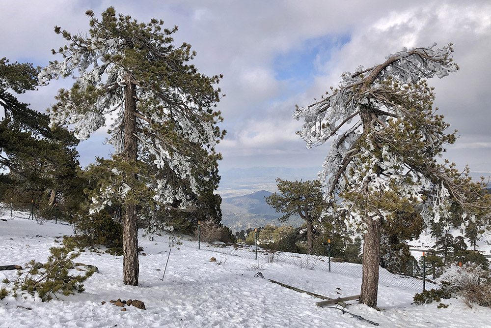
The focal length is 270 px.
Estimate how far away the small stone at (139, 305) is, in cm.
616.4
